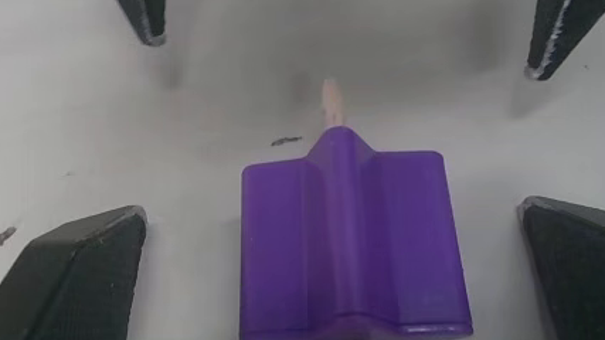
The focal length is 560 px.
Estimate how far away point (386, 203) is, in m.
0.084
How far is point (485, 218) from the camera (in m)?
0.103
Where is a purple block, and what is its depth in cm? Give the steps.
Location: (352, 251)
Edge pixels: (242, 240), (455, 240)
Apparent span = 455 - 242 = 213 px
Real span ≈ 3.1 cm
Distance from the camera = focal length * real span / apparent span = 560 * 3.1 / 213 = 8.2 cm
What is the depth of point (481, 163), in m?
0.107
